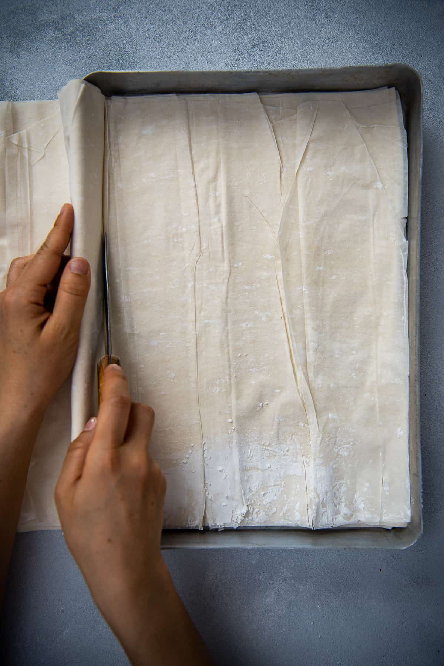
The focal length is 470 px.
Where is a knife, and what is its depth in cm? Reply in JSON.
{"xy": [108, 329], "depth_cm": 32.6}
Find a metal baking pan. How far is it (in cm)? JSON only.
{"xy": [414, 141], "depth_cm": 34.0}
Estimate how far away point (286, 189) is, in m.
0.34
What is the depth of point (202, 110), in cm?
34.4
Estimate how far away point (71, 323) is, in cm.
31.1
